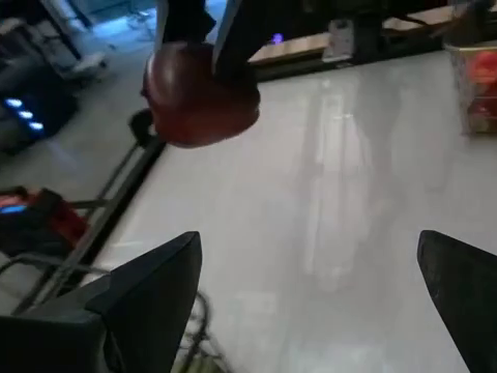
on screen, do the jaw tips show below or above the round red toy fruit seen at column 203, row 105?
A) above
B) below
B
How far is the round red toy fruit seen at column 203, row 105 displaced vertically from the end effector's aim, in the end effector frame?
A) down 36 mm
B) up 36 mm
B
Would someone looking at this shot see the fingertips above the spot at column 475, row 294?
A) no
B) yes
B
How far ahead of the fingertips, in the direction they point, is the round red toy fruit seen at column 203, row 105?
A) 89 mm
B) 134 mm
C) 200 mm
A
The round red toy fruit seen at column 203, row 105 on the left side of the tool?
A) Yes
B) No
A
